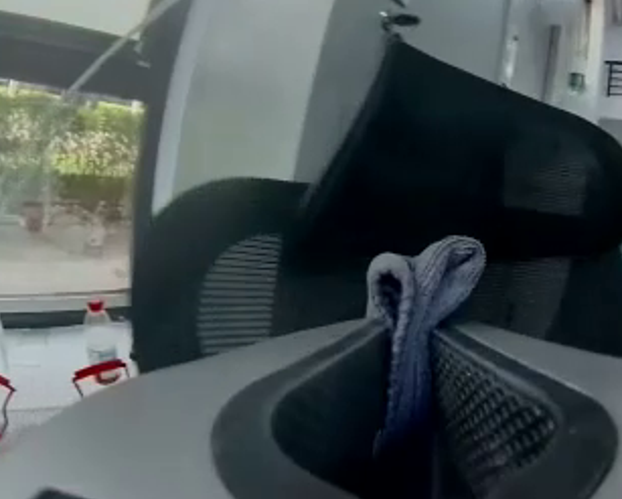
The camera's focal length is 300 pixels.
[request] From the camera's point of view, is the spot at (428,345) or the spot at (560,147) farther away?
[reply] The spot at (560,147)
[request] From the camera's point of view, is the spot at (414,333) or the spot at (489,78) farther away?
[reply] The spot at (489,78)
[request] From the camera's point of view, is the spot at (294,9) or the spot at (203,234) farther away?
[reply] The spot at (294,9)
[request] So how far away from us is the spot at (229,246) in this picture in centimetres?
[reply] 20.8 centimetres
